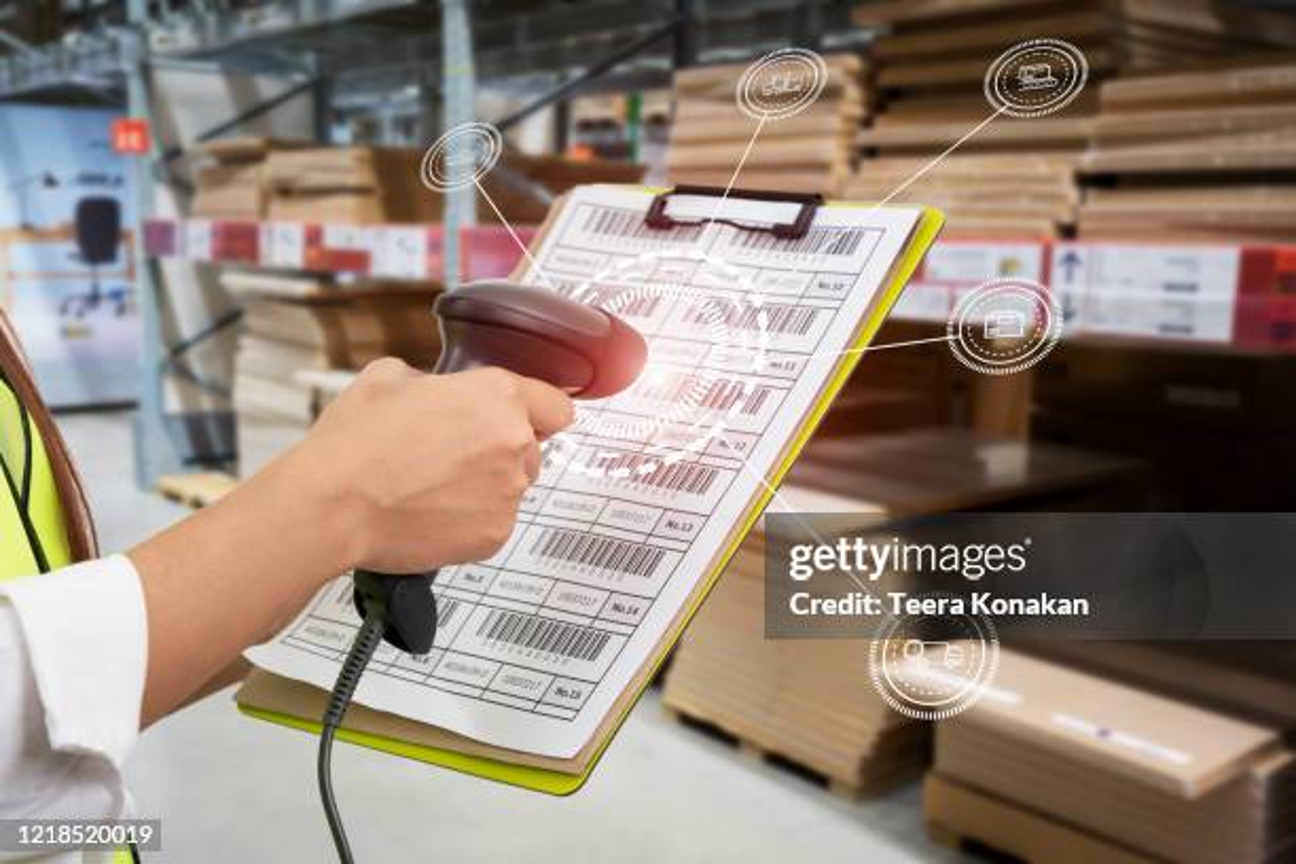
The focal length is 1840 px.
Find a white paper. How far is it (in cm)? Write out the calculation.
Location: (623, 473)
Edge pixels: (433, 721), (820, 212)
Span in pixels = √((820 - 433)² + (721 - 212)²) = 639 px
Actual span ≈ 27.7 cm
Depth = focal length × actual span / span in pixels = 1840 × 27.7 / 639 = 79.8 cm
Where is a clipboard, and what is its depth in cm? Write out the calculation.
Location: (528, 765)
Edge pixels: (407, 752), (922, 212)
Span in pixels = √((922 - 407)² + (752 - 212)²) = 746 px
Actual span ≈ 32.1 cm
Depth = focal length × actual span / span in pixels = 1840 × 32.1 / 746 = 79.2 cm
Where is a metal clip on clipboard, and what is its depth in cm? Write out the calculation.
Location: (738, 193)
Edge pixels: (649, 208), (818, 208)
Span in pixels = 818 - 649 = 169 px
Actual span ≈ 7.8 cm
Depth = focal length × actual span / span in pixels = 1840 × 7.8 / 169 = 84.9 cm
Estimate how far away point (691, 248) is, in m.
0.84
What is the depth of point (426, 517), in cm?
71.2
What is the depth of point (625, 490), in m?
0.81
